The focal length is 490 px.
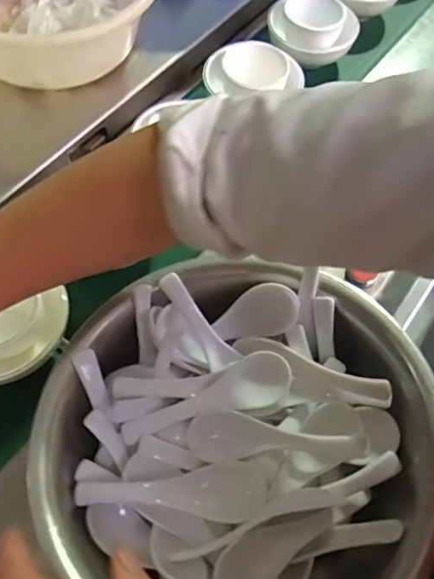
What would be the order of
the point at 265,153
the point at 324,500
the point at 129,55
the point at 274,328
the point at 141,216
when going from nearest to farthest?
the point at 265,153 → the point at 141,216 → the point at 324,500 → the point at 274,328 → the point at 129,55

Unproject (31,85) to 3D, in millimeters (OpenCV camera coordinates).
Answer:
(-205, -225, 538)

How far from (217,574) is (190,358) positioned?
13.9cm

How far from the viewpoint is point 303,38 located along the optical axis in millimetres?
579

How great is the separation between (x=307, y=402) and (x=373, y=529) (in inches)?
3.40

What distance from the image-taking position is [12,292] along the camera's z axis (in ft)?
0.968

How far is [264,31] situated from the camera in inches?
24.72

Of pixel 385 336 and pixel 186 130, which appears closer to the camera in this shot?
pixel 186 130

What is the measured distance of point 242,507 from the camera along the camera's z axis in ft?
1.053

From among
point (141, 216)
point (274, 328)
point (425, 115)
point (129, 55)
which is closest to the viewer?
point (425, 115)

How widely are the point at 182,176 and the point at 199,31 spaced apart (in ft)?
1.810

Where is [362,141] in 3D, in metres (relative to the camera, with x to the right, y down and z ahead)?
(0.060, -0.061, 0.199)

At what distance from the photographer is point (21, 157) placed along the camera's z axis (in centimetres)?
69.3

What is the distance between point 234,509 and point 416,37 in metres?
0.602

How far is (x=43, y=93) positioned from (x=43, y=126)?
10.8cm

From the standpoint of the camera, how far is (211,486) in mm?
324

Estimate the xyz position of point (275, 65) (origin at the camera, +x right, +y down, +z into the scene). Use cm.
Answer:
(6.8, -25.8, 55.7)

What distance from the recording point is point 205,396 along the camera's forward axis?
34.1 cm

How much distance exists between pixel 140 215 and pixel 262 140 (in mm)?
81

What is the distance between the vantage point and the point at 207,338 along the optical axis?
1.202ft

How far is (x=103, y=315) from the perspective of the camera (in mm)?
351

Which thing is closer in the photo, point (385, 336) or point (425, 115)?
point (425, 115)
